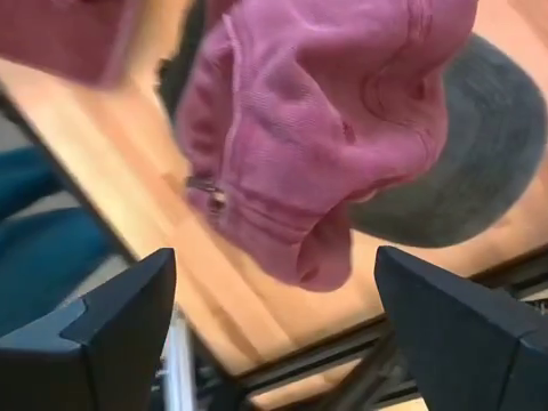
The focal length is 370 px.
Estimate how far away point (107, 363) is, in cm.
6.6
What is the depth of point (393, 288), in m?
0.097
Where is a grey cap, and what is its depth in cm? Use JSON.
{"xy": [429, 212], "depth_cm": 24.0}
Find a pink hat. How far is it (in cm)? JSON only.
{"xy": [311, 119], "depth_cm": 13.6}
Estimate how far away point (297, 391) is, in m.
0.371
